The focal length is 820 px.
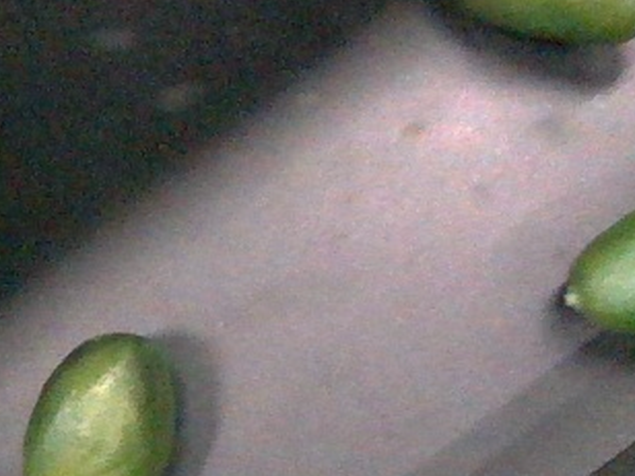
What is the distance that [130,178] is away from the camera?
369 millimetres

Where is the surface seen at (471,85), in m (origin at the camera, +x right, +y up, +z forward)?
(0.065, 0.064, 0.366)

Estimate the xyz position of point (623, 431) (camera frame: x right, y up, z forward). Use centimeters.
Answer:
(12.2, -7.8, 33.1)

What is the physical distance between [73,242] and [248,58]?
0.373ft

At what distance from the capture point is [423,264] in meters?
0.350

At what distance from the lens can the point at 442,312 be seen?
346 millimetres

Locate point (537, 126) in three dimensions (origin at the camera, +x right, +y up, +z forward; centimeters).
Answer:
(9.1, 4.6, 35.9)

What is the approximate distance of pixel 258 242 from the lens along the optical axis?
0.358 metres

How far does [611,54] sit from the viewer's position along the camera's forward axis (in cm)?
36.3

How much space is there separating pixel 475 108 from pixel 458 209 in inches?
1.75

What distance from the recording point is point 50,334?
0.356m

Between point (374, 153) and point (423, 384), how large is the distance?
101 mm

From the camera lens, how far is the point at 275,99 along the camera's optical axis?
0.371 metres

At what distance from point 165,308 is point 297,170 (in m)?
0.083

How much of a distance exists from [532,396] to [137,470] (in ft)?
0.530

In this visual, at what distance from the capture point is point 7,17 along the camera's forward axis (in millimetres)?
391

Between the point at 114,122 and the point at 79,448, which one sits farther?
the point at 114,122

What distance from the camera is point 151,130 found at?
1.223ft

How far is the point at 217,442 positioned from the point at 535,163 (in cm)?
17.7
